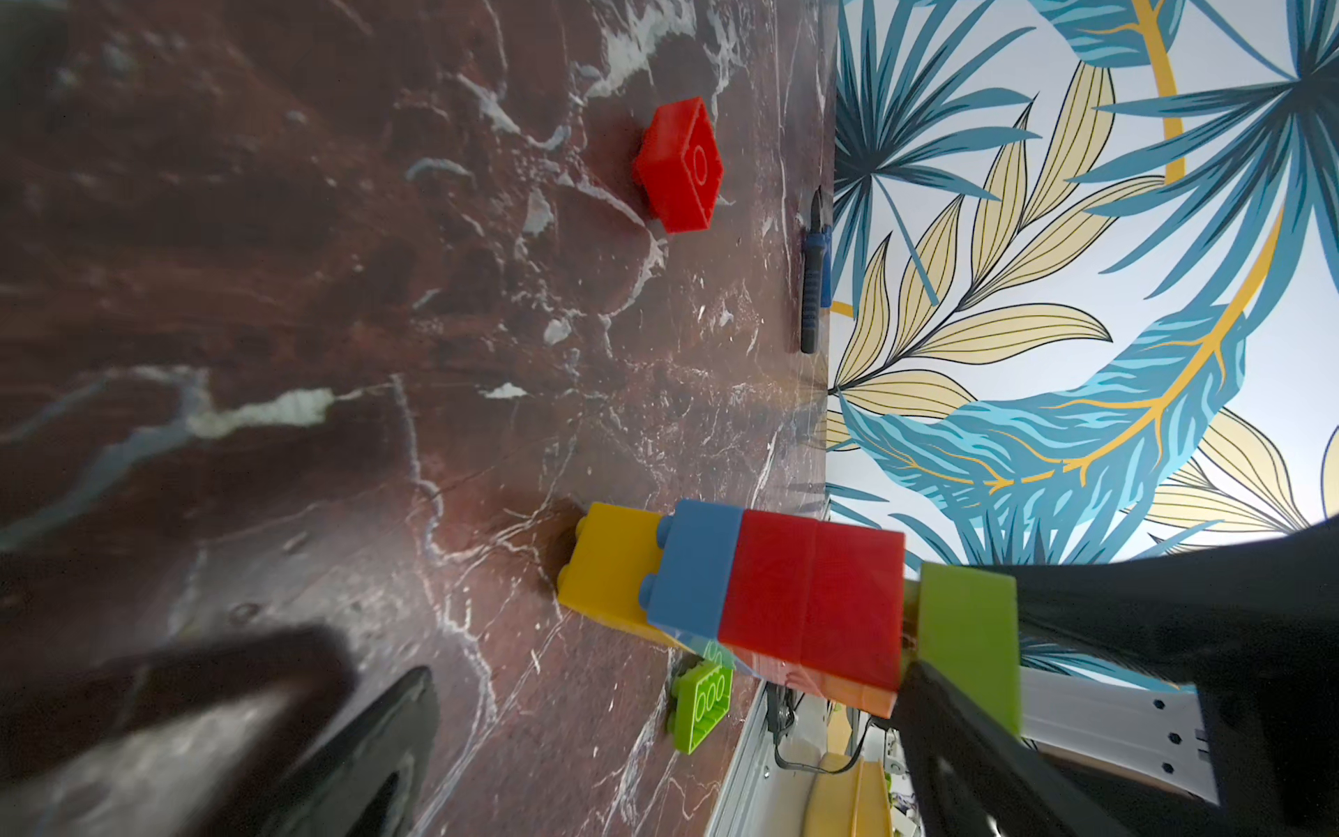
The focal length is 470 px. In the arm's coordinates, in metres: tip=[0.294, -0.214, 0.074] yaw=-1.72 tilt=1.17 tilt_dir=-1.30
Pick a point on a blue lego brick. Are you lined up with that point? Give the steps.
Blue lego brick: at (681, 597)
Spot straight below the gripper: (461, 619)
Error right in the picture ≈ 0.021 m
Error up in the picture ≈ 0.007 m
Picture right, in the arm's axes = (cos(yaw), sin(yaw)) = (cos(-1.72), sin(-1.72)) = (-0.149, -0.989)
Picture up, in the arm's axes = (-sin(yaw), cos(yaw)) = (0.989, -0.149)
Move = error right × picture right + error up × picture up = 0.021 × (-0.149, -0.989) + 0.007 × (0.989, -0.149) = (0.004, -0.022) m
New position = tip + move = (0.294, -0.214) + (0.004, -0.022) = (0.298, -0.236) m
Distance to move = √(0.004² + (-0.022)²) = 0.022 m
Lined up (within 0.02 m)? 0.022 ≥ 0.02, so no
